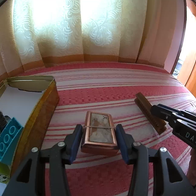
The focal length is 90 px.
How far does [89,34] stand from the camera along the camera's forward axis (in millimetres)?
282

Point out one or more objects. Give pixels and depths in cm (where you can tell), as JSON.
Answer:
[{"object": "copper-framed box", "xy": [99, 132], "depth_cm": 10.4}, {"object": "teal building block", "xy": [6, 143]}, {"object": "open gold tin", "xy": [47, 102], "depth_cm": 13.5}]

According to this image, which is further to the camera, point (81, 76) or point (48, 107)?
point (81, 76)

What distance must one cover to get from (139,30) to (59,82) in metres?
0.380

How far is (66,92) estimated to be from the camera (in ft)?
0.685

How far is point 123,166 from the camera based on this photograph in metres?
0.101

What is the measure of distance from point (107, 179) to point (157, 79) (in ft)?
1.274

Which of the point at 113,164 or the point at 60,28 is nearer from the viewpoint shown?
the point at 113,164

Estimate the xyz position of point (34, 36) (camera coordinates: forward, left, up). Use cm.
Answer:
(20.5, 21.7, 21.3)

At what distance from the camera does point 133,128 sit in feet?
0.497

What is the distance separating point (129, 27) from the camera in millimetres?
284

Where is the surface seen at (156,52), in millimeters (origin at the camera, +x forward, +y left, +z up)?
(390, -324, 255)

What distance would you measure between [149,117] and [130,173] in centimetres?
11.2

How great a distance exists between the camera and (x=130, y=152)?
65mm

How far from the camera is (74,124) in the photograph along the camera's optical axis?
0.489 ft

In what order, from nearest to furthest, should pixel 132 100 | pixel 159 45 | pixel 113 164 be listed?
1. pixel 113 164
2. pixel 132 100
3. pixel 159 45

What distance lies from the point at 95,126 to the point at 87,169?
0.063m

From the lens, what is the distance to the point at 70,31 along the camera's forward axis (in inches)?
9.47
